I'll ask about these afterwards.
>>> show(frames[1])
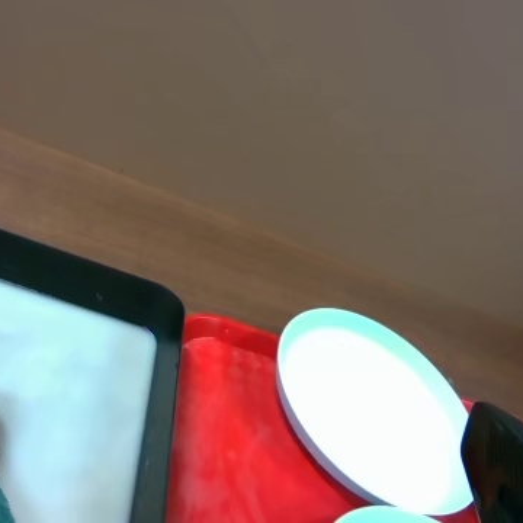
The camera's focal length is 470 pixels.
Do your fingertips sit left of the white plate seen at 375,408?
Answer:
Yes.
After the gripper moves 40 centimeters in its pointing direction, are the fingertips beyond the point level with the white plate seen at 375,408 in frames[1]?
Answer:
Yes.
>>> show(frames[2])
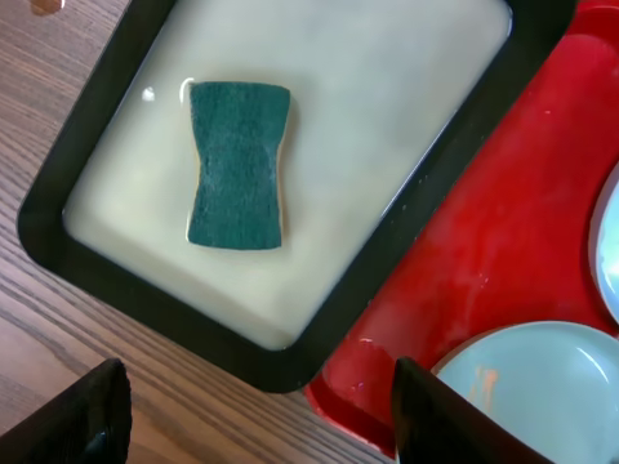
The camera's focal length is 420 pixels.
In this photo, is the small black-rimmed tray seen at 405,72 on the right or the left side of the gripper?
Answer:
right
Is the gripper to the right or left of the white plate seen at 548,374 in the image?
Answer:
left
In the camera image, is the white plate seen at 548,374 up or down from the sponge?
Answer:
down
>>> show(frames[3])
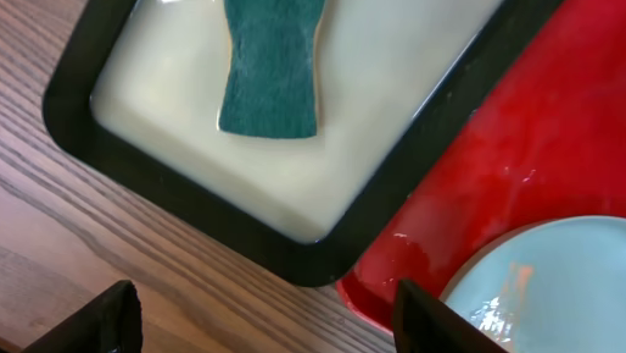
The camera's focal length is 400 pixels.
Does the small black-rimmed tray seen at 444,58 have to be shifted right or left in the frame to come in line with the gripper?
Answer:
left
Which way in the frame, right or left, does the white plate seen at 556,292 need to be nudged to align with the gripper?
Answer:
left
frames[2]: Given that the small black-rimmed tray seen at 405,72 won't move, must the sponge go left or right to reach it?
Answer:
right
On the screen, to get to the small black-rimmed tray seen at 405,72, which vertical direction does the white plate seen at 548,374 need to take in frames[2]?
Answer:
up
